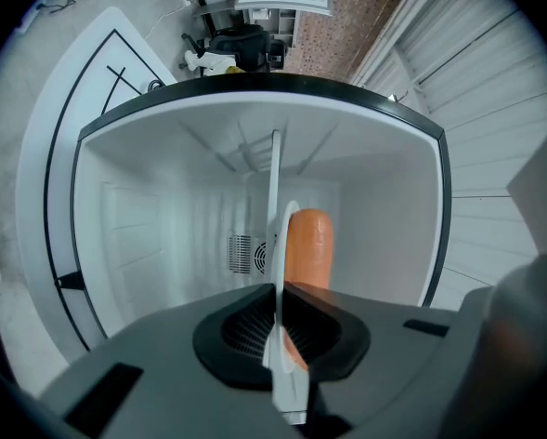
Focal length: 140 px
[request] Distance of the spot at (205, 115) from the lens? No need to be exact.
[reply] About 9 centimetres
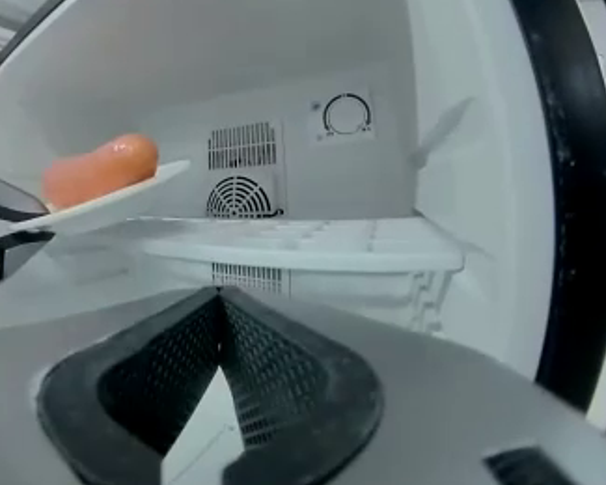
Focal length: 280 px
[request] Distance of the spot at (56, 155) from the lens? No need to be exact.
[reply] About 22 centimetres
